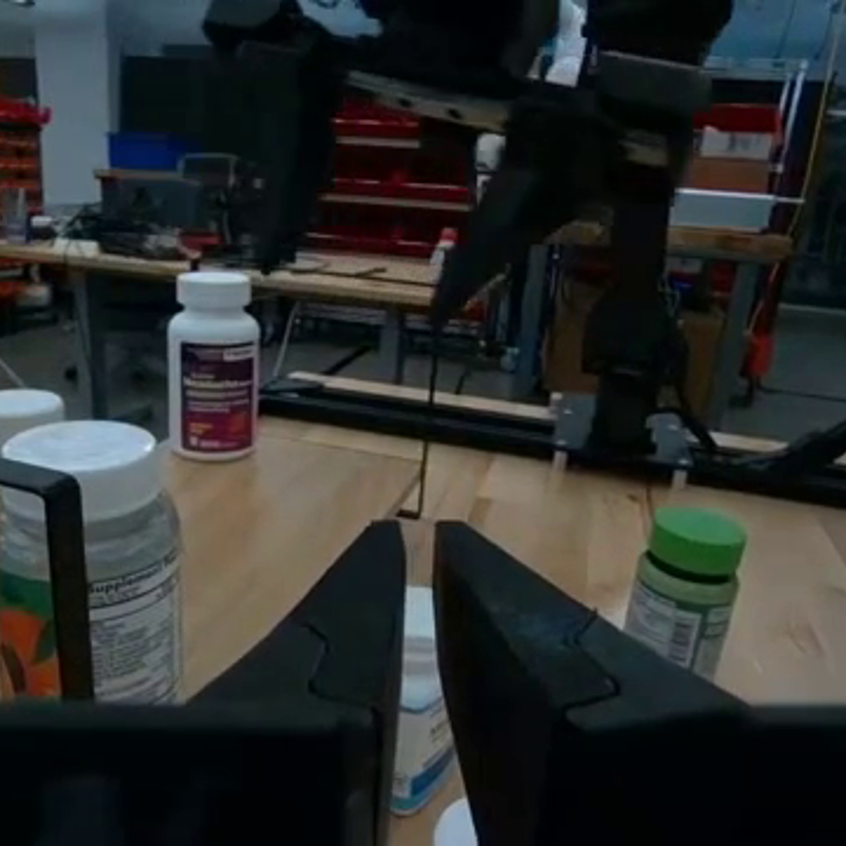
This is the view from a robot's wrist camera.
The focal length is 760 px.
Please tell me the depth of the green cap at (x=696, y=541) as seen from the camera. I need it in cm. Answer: 36.4 centimeters
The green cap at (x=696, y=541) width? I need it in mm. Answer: 42 millimeters
